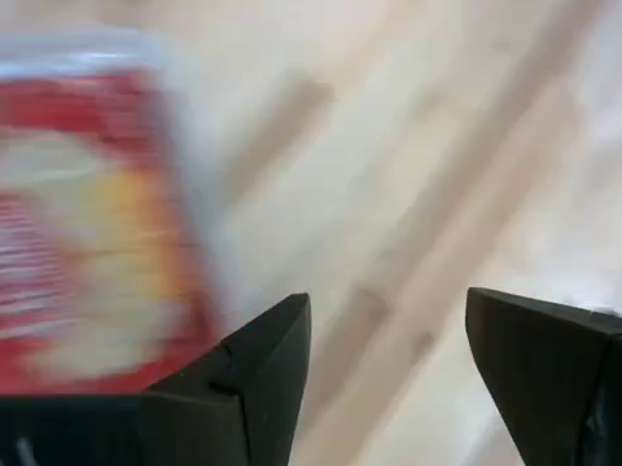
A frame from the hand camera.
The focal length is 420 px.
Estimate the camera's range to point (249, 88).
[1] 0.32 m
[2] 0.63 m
1
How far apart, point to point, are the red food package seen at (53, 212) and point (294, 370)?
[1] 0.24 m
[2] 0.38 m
1
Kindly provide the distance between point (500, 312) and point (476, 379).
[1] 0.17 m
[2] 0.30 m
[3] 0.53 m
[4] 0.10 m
2
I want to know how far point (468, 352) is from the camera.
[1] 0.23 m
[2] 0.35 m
2
